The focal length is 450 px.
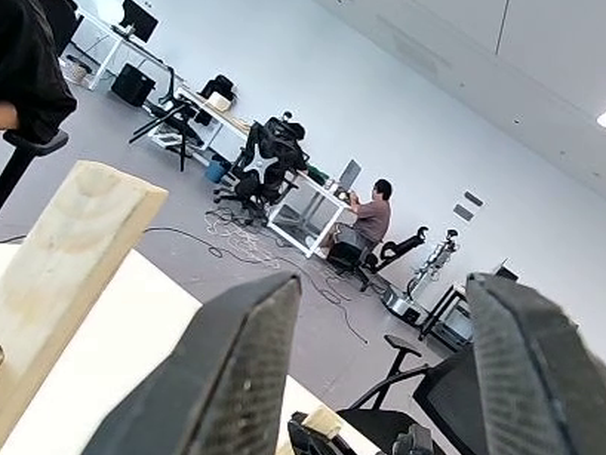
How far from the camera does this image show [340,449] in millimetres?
368

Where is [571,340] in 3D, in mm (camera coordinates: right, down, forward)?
(40, 17, 61)

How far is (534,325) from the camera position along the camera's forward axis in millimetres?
64

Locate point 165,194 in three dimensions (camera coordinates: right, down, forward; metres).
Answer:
(-0.059, -0.014, 0.209)

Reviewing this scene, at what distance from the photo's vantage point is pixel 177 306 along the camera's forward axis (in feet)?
2.289

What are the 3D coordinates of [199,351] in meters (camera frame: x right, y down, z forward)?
(-0.015, 0.018, 0.068)

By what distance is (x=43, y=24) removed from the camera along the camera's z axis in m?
1.052

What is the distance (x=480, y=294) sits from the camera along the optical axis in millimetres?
82

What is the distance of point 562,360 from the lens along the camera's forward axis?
58mm

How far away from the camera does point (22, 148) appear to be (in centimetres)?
110.5

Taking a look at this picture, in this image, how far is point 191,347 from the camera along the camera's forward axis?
0.226 feet

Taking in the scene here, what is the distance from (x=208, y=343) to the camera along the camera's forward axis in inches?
2.73
